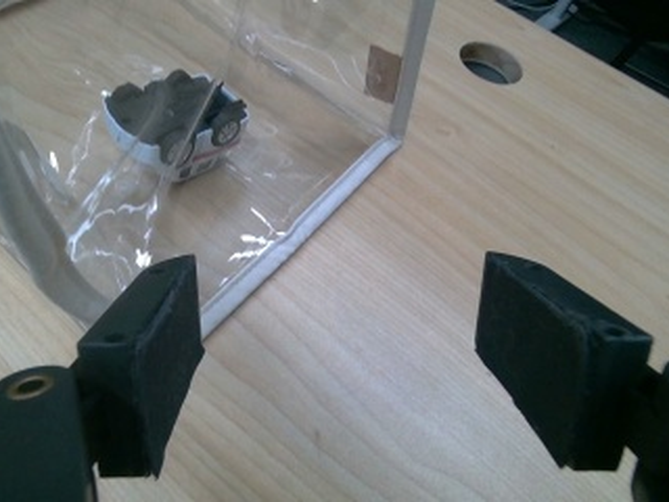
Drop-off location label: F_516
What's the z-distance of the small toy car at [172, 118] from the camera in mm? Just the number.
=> 194
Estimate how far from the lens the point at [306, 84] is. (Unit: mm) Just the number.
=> 291
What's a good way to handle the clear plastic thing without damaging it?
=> Gently, by its pale edging.
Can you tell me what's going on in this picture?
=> A gripper's two black jaws are open over a light wooden table, near a clear plastic case with pale edging and a small toy vehicle lying upside down.
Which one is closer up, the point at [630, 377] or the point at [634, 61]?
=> point at [630, 377]
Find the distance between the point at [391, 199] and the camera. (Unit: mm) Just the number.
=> 256
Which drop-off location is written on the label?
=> F_516
